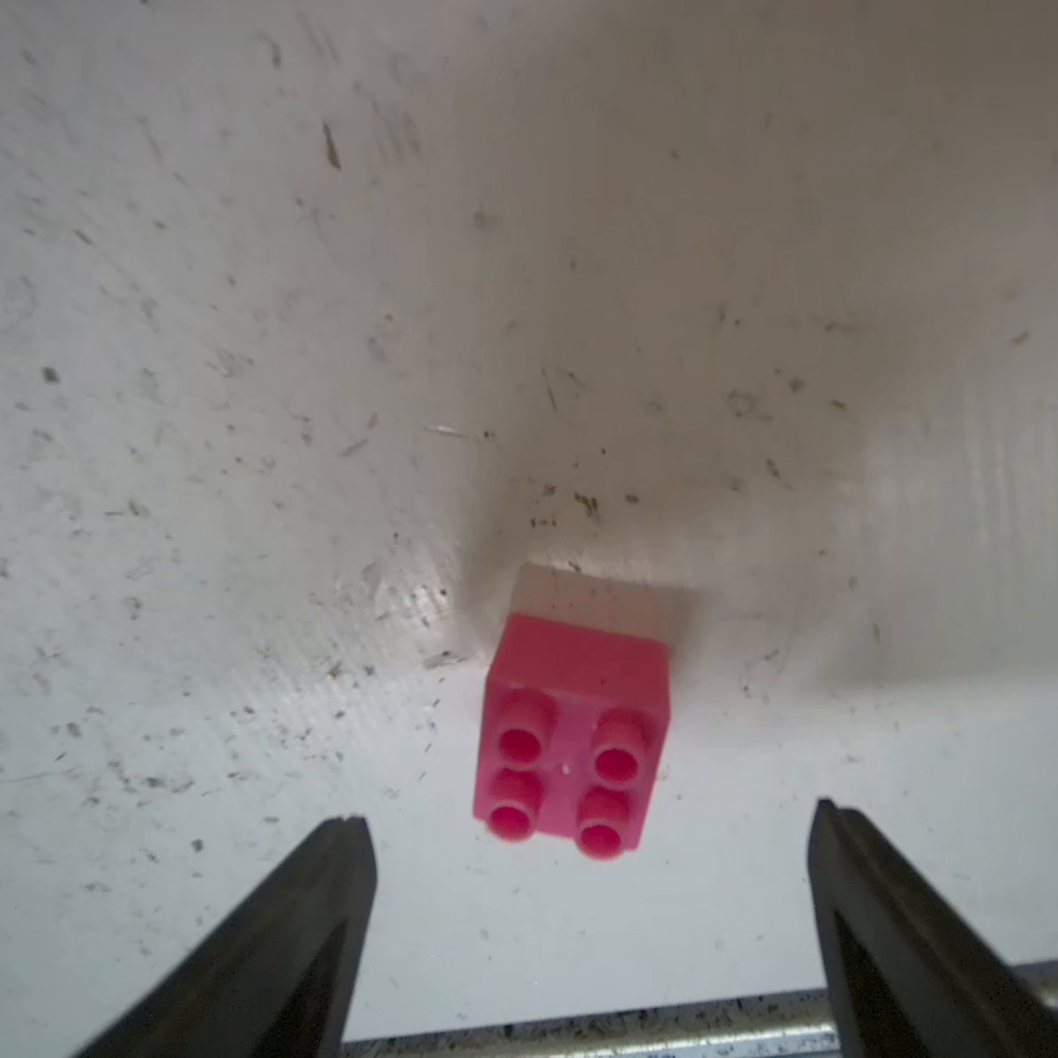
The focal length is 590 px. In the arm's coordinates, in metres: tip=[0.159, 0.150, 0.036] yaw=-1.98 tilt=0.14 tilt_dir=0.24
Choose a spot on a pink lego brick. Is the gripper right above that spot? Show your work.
Pink lego brick: pixel (569, 742)
Going straight down, the gripper lands at: (589, 803)
Offset right in the picture ≈ -0.004 m
Offset up in the picture ≈ 0.010 m
Picture right, in the arm's axes = (cos(yaw), sin(yaw)) = (cos(-1.98), sin(-1.98)) = (-0.398, -0.917)
Picture up, in the arm's axes = (-sin(yaw), cos(yaw)) = (0.917, -0.398)
Move = offset right · picture right + offset up · picture up = -0.004 · (-0.398, -0.917) + 0.010 · (0.917, -0.398) = (0.011, 0.000) m
New position = tip + move = (0.159, 0.150) + (0.011, 0.000) = (0.170, 0.150) m
Distance to move = √(0.011² + 0.000²) = 0.011 m
Lined up (within 0.02 m)? 0.011 < 0.02, so yes
